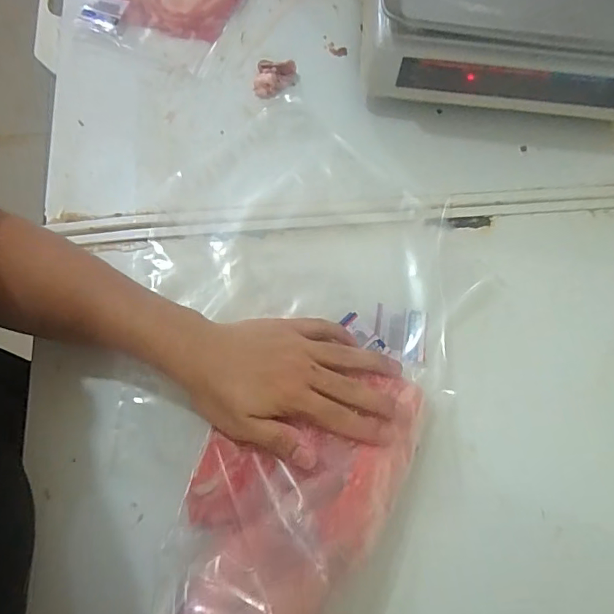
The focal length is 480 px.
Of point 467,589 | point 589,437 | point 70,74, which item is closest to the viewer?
point 467,589

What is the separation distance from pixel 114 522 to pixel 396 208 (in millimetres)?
395

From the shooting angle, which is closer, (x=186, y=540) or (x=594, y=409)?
(x=186, y=540)

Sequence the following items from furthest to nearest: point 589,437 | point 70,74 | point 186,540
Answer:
point 70,74
point 589,437
point 186,540

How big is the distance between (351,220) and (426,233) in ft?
0.259

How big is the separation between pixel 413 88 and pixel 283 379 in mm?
354

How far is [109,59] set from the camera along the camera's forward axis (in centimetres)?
52.7

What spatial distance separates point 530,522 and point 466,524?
5.6 cm

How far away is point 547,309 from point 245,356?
313 mm

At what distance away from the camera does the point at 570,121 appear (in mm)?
546

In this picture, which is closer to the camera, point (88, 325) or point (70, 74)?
point (88, 325)

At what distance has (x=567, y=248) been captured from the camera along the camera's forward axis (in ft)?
1.699

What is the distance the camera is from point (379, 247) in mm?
493

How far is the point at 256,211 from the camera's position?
1.618 feet

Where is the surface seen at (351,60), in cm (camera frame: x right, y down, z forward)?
(5.3, -30.4, 56.3)

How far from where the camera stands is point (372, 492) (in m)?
0.393

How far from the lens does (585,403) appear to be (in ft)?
1.567

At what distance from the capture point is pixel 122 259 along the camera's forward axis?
466 millimetres

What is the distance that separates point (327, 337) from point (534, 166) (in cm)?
32.2

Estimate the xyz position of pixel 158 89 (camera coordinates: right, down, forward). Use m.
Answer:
(-0.174, -0.255, 0.524)

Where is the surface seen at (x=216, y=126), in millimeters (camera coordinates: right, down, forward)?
(-103, -206, 517)

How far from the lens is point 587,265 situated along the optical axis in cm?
51.4
